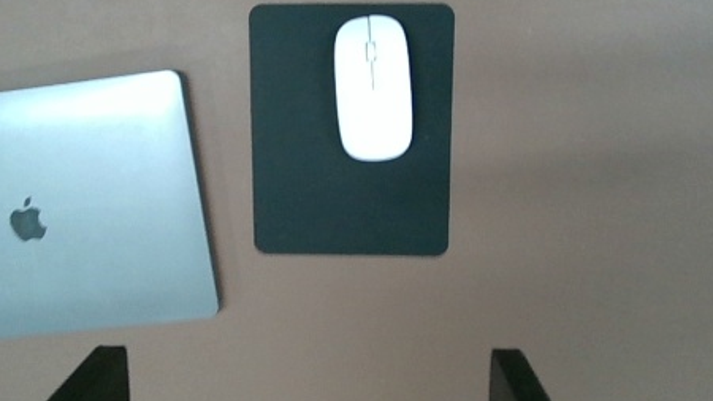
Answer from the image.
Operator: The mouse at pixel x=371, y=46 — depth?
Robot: Approx. 47.5 cm
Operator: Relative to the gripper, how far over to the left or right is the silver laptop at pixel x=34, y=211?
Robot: 25.5 cm left
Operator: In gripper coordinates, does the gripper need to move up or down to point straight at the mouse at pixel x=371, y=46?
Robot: Up
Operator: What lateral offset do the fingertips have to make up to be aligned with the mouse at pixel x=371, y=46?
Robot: 2.8 cm right
